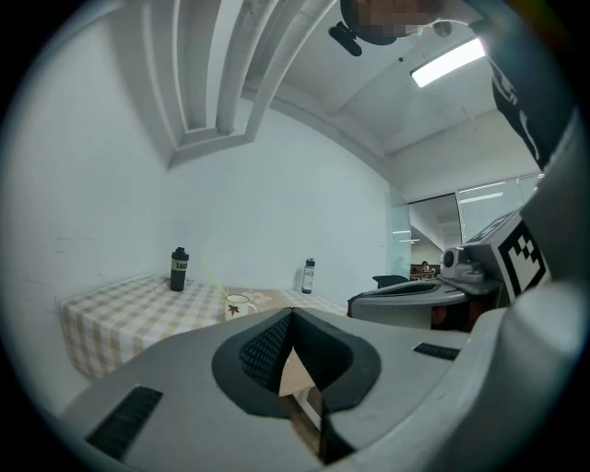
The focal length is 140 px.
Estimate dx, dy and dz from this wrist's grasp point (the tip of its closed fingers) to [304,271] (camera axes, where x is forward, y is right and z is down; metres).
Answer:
(0.889, 0.065, 0.211)

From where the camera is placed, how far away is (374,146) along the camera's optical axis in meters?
2.198

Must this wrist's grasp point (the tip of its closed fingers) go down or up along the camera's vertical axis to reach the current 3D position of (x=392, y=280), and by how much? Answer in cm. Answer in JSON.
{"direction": "down", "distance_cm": 20.3}

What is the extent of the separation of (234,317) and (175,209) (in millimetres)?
779

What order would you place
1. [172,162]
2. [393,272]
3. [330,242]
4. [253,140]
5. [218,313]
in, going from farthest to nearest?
[393,272] → [330,242] → [253,140] → [172,162] → [218,313]

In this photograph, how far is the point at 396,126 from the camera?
1825 millimetres

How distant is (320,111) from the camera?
1.597 m

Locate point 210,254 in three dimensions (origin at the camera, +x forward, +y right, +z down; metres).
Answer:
(0.799, -0.533, 0.123)

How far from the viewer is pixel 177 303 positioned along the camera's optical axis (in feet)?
1.375

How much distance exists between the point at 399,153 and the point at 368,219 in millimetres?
2262

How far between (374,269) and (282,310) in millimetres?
1806

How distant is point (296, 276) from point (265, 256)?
29.0 centimetres

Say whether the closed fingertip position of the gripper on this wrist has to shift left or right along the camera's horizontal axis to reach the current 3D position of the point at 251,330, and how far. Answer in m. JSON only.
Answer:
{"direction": "left", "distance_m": 0.032}

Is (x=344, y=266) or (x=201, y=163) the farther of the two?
(x=344, y=266)

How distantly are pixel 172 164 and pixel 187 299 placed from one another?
87.6cm

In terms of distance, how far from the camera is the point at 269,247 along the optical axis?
98.4 centimetres

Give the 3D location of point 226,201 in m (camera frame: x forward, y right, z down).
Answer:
(0.871, -0.463, -0.232)

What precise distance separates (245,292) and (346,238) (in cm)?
105.0

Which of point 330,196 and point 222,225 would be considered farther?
point 330,196

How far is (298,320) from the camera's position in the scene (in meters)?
0.093

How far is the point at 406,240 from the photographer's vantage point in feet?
6.676

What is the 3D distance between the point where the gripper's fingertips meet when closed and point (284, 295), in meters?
0.822

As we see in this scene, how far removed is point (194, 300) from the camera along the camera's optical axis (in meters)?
0.495

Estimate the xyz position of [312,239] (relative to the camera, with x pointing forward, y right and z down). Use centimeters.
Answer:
(116.5, 15.4, 3.1)

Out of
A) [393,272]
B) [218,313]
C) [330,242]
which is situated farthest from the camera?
[393,272]

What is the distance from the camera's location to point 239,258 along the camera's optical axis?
88.0 centimetres

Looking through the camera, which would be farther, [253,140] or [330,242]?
[330,242]
